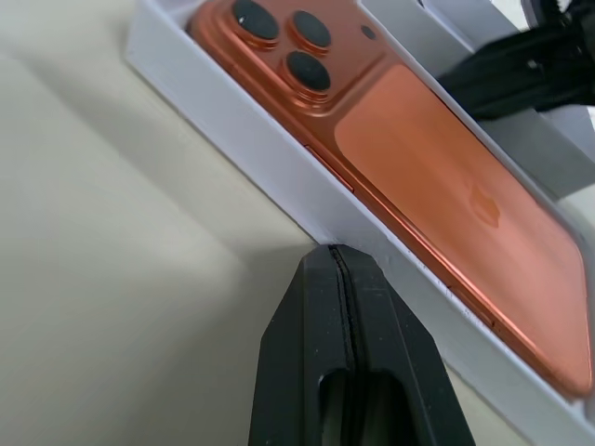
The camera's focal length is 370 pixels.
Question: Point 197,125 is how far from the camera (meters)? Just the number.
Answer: 0.099

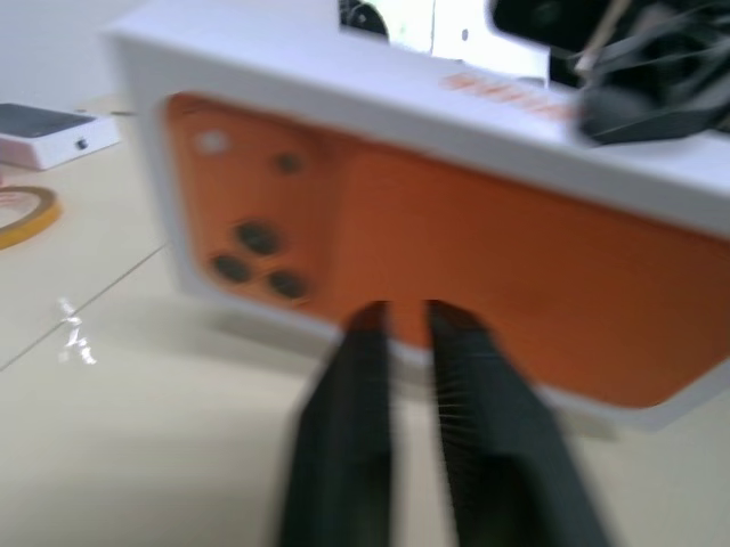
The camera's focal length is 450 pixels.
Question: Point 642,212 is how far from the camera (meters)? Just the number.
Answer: 0.106

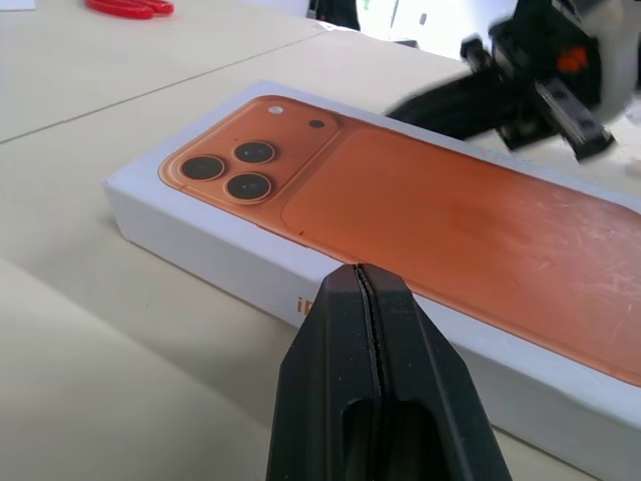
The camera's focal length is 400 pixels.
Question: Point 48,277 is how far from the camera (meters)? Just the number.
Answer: 0.130

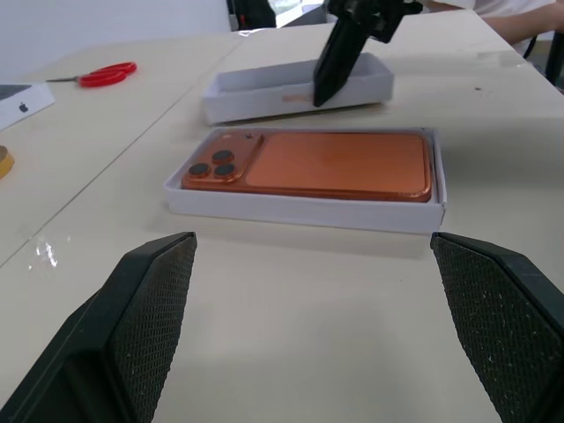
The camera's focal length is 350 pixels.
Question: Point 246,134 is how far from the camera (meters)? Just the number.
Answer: 0.263

